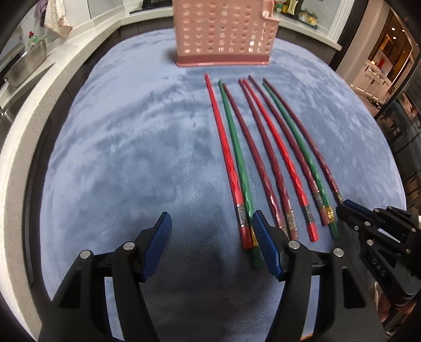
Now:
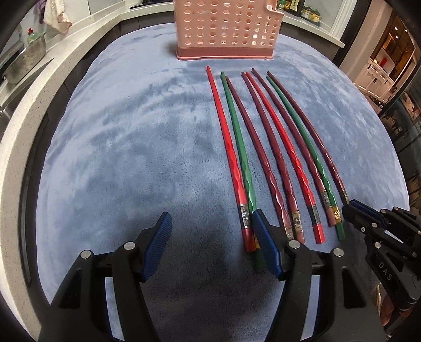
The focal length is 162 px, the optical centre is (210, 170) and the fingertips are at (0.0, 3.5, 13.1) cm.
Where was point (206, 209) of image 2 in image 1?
[205, 209]
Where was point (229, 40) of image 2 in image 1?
[226, 47]
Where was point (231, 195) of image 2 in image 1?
[229, 196]
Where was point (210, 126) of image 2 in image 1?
[208, 132]
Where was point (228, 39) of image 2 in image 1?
[225, 46]
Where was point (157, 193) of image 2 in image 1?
[160, 195]
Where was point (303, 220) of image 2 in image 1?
[297, 219]
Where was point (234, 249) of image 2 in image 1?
[231, 246]
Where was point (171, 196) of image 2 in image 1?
[172, 198]
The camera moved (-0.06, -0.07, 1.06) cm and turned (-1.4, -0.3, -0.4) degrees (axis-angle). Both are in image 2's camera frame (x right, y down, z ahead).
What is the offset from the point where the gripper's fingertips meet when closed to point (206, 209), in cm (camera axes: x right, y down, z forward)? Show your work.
Same point in image 1: (205, 209)
Lens distortion: small
Corrected for the turn = (205, 209) rotated by (1.4, 0.3, 0.4) degrees = (206, 205)
Shift in y = 205 - 209 = -4 px, too small to triangulate
Depth by eye ~ 12.7 cm
Right of the camera = (x - centre x) * depth / focal length = (206 - 210) * 12.7 / 162 = -0.3 cm
Down from the camera = (y - centre y) * depth / focal length = (209 - 170) * 12.7 / 162 = 3.1 cm
From the fingertips = (right, down, depth) - fingertips = (-0.3, 3.1, 12.7) - (0.0, 3.5, 13.1) = (-0.3, -0.4, -0.4) cm
Between the fingers? yes
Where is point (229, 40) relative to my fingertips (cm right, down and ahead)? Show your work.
Same point in image 1: (226, 47)
Lens distortion: too large to triangulate
Depth by eye ~ 19.9 cm
Right of the camera ~ 3.0 cm
Down from the camera ~ -21.2 cm
From the fingertips = (right, down, depth) - fingertips = (3.0, -21.2, 19.9) - (0.0, 3.5, 13.1) = (3.0, -24.7, 6.8) cm
Between the fingers? no
